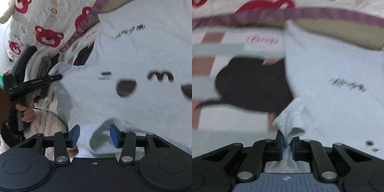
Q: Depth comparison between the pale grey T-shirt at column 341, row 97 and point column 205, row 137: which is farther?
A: the pale grey T-shirt at column 341, row 97
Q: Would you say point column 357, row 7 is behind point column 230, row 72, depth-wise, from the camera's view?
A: yes
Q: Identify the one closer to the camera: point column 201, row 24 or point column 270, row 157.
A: point column 270, row 157
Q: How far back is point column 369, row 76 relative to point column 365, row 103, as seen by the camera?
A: 9.8 centimetres
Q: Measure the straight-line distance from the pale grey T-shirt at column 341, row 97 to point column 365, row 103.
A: 8.4 centimetres
